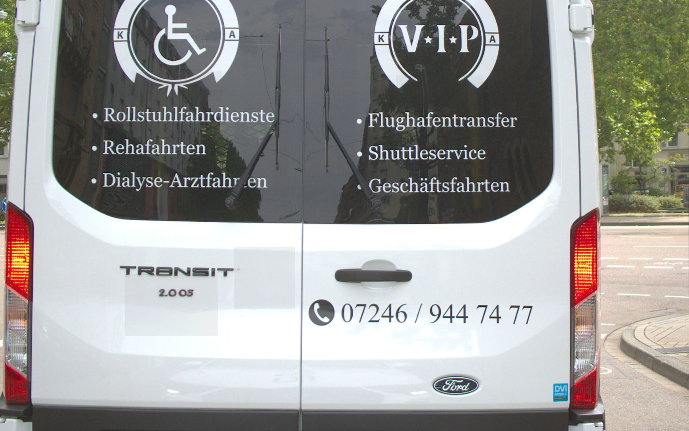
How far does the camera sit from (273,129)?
378cm

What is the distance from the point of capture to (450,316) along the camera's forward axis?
376 cm

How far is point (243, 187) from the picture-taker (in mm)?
3785

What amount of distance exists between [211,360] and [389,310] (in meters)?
0.57

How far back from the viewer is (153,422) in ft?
12.2

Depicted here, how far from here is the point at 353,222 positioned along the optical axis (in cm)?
379

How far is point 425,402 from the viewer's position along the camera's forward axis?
3752 millimetres

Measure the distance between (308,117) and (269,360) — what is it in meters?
0.75

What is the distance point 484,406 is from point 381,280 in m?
0.50

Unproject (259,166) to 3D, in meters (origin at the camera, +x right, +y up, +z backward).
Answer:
(-0.26, 0.14, -3.78)

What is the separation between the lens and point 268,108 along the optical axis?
12.5 ft

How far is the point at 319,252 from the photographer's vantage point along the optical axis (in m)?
3.78

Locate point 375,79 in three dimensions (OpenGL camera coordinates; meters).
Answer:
(0.10, 0.41, -3.86)

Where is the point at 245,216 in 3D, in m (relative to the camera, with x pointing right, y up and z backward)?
(-0.30, -0.01, -3.78)

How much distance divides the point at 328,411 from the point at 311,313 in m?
0.30

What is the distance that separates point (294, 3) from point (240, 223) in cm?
69

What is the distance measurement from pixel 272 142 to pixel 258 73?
0.31 m

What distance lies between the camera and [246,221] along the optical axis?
12.5ft
